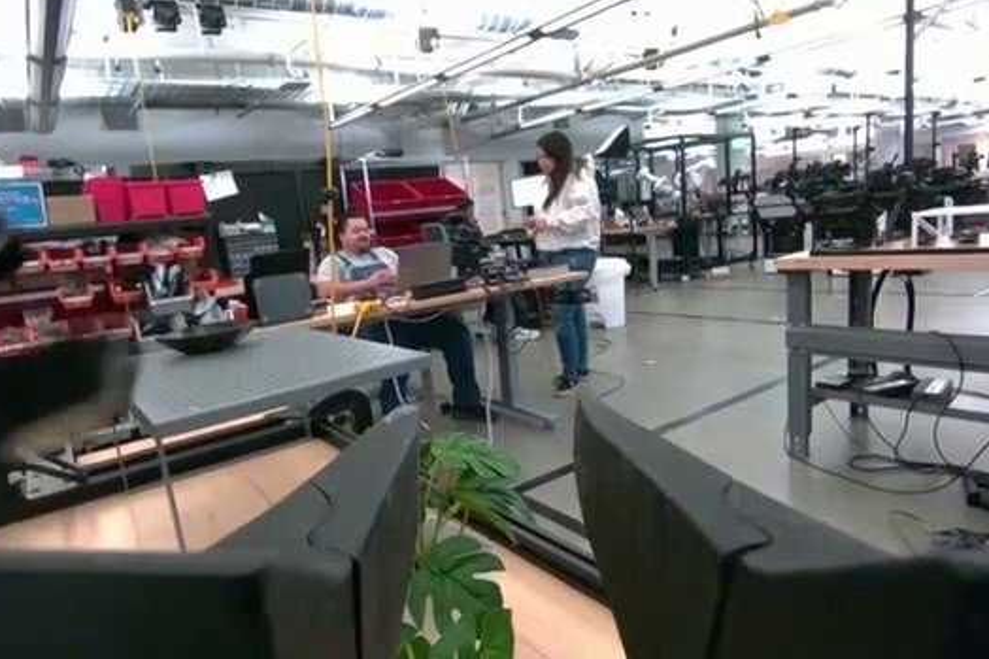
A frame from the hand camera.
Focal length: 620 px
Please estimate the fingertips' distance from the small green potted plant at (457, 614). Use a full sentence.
Distance from the claw tips to the small green potted plant at (457, 614) is estimated at 10.1 in.
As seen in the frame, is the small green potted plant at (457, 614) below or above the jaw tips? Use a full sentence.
The small green potted plant at (457, 614) appears below the jaw tips in the frame.
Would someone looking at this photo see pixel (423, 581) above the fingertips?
No.
